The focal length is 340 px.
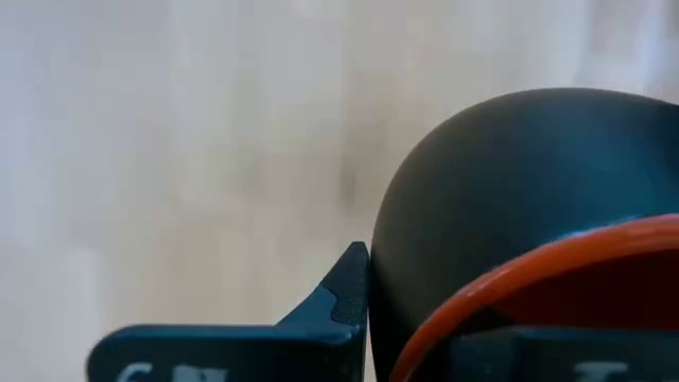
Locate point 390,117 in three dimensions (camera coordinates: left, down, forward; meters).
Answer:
(-0.028, -0.045, 0.201)

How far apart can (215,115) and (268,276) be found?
0.099 m

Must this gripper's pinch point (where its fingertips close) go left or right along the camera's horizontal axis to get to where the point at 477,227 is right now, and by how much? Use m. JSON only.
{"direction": "right", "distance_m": 0.017}

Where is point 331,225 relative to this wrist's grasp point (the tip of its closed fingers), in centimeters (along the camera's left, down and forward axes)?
(1.7, 0.0, 9.9)

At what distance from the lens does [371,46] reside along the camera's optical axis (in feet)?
0.631

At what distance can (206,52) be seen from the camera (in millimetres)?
183

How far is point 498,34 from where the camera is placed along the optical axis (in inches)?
7.83

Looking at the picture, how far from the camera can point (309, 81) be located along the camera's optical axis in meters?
0.192

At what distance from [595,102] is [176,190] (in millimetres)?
193

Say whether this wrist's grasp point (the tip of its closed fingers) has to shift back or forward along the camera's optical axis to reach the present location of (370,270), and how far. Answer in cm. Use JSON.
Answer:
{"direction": "back", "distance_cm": 2.3}

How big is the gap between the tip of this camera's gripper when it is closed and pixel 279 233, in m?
0.107

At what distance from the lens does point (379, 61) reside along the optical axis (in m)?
0.194

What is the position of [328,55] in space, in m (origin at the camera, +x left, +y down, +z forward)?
(0.008, -0.077, 0.191)

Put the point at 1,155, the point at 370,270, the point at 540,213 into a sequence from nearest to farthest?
the point at 540,213, the point at 370,270, the point at 1,155

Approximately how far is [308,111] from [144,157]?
0.094 meters

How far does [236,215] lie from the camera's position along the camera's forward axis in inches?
7.91

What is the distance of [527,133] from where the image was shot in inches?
3.04

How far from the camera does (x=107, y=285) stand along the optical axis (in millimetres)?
200

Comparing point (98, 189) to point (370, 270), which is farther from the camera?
point (98, 189)

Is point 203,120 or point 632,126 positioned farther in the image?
point 203,120

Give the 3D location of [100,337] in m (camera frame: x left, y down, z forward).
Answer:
(0.146, 0.086, 0.205)

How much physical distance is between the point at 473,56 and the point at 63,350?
0.984ft

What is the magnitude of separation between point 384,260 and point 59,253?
204 mm

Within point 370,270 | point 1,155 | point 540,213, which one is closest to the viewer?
point 540,213

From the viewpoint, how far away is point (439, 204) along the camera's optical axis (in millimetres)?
77

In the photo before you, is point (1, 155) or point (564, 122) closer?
point (564, 122)
